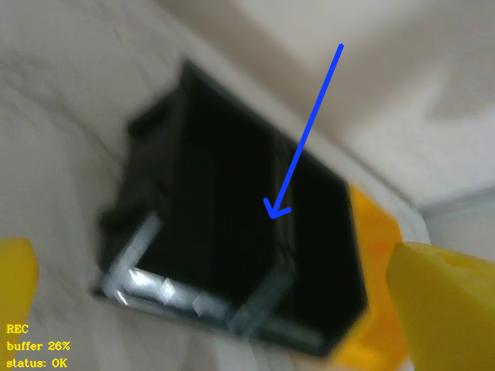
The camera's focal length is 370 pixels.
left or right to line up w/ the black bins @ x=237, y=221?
right

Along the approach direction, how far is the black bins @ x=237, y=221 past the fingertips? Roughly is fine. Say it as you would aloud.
seven inches

